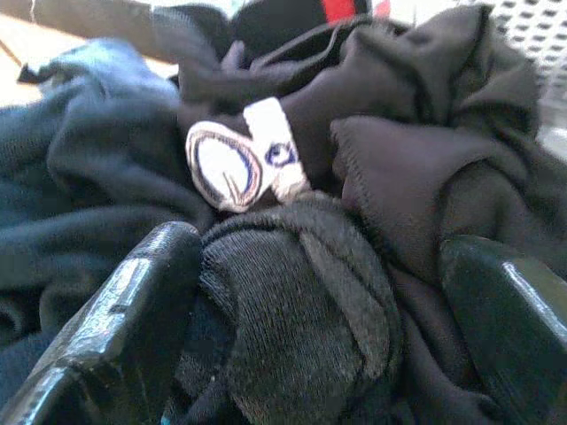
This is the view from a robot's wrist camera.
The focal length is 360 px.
[request] If you measured straight from the spot at (66, 99) to the bunched black knit garment @ (292, 301) with a ruler, what would you get?
A) 5.7 centimetres
B) 2.7 centimetres
C) 12.0 centimetres
[reply] C
[request] If you measured straight from the white label @ (239, 159) to the spot at (28, 130) with a ruler, what would you get?
A) 31.0 centimetres
B) 7.8 centimetres
C) 15.6 centimetres
[reply] B
[request] If you measured straight from the spot at (69, 274) to the spot at (45, 175) with a ruler, what would you get?
A) 1.5 centimetres
B) 2.5 centimetres
C) 4.0 centimetres
[reply] C
[request] If you measured straight from the spot at (463, 106) to the spot at (102, 222) with a ruler, what would you get?
A) 14.0 centimetres
B) 27.4 centimetres
C) 53.5 centimetres
[reply] A
[request] Distance from camera: which is greater, the bunched black knit garment @ (292, 301) or the white label @ (239, 159)?
A) the white label
B) the bunched black knit garment
[reply] A
